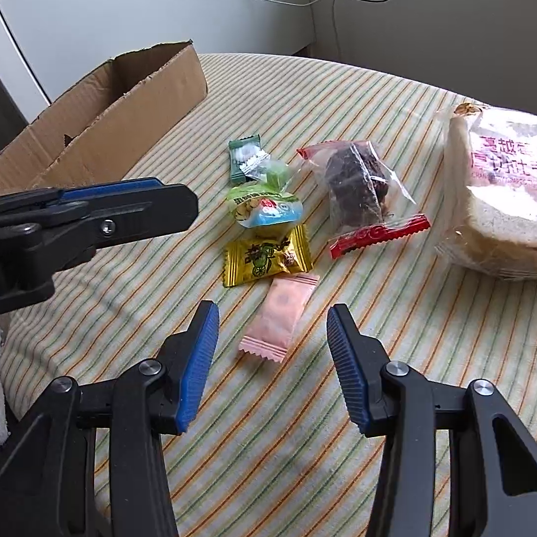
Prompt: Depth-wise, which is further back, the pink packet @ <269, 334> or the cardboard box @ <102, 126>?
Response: That would be the cardboard box.

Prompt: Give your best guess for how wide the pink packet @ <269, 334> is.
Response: The pink packet @ <269, 334>: about 18 millimetres.

